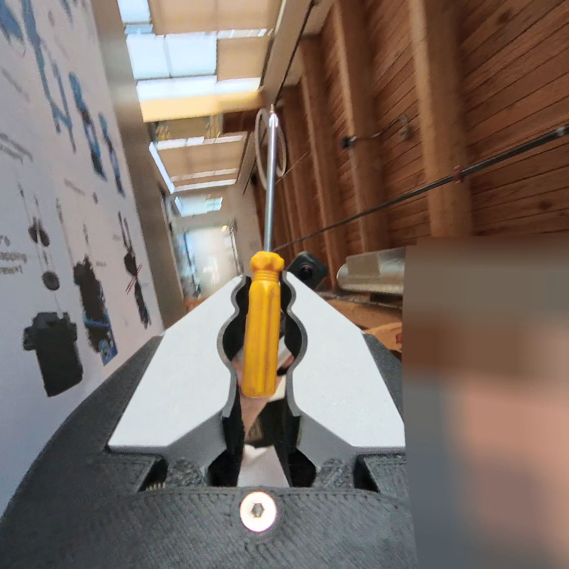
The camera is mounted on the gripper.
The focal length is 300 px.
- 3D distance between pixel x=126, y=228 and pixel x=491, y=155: 2962 mm
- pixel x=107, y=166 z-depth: 189 mm
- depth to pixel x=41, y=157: 103 mm
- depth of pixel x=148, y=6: 3801 mm
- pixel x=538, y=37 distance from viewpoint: 2067 mm
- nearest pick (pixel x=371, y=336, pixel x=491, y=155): pixel x=371, y=336
